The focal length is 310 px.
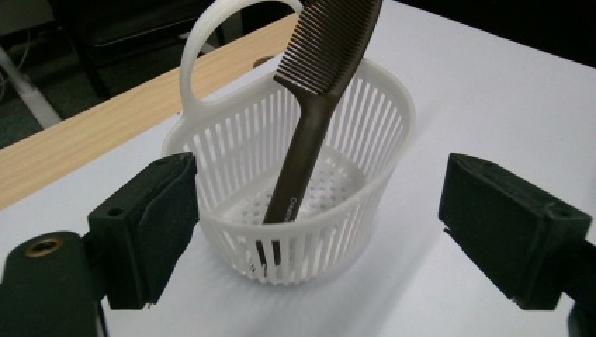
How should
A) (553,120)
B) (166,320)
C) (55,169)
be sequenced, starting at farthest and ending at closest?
(553,120)
(55,169)
(166,320)

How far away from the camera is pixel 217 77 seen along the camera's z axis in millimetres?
373

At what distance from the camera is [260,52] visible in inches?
16.34

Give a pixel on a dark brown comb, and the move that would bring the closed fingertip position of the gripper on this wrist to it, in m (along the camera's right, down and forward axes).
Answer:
[309, 132], offset (-0.003, -0.023, 0.064)

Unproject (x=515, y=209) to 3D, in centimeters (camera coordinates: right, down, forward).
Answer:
(5.0, 1.0, 7.0)

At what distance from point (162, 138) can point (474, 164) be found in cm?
25.8

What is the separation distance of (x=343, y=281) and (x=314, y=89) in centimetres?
12.2

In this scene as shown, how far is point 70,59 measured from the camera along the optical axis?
1.48 meters

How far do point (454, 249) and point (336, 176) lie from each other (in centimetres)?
10.1

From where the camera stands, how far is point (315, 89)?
0.569 ft

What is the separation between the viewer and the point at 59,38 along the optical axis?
154.1 centimetres

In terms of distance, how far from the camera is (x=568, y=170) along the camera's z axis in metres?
0.27

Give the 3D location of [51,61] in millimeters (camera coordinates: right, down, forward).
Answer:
(-1195, -522, 1465)

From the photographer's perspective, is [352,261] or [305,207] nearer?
[352,261]

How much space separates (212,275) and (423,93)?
28.2cm

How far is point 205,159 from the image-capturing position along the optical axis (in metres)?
0.18

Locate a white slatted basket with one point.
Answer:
[373,120]

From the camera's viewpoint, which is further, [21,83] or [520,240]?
[21,83]

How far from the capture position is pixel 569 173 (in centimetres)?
26.7
